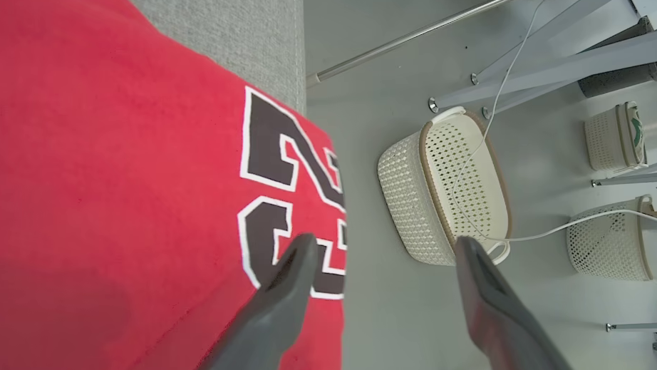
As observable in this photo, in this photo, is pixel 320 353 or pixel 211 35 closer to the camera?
pixel 320 353

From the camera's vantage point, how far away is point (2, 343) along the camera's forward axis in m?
0.105

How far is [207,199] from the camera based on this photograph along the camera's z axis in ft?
0.522

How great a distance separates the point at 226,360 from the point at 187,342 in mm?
86

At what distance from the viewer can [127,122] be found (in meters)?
0.140

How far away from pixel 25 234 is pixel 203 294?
63 millimetres

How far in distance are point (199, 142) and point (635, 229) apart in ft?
5.717

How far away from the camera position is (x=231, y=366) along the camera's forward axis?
0.068 meters

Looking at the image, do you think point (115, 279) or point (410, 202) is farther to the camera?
point (410, 202)

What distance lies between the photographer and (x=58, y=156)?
0.123 meters

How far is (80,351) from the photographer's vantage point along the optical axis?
0.117 metres

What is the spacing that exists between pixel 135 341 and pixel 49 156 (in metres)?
0.069

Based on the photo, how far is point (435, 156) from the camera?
0.921 m

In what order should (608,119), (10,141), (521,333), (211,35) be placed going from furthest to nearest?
(608,119) > (211,35) > (10,141) > (521,333)

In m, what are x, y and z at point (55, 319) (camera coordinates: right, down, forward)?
(-0.086, 0.043, 0.115)

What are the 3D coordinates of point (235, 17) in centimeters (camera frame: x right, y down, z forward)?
(-5.3, -9.6, 21.4)

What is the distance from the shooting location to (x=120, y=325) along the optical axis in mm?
127

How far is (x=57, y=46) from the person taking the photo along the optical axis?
0.126m

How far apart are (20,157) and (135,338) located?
7.0 cm

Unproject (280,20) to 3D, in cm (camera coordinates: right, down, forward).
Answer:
(-3.1, -10.8, 24.3)

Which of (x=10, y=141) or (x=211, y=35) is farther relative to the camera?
(x=211, y=35)

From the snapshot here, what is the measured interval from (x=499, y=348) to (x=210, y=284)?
12.3 centimetres

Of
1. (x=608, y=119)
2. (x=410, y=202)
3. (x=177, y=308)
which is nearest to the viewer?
(x=177, y=308)
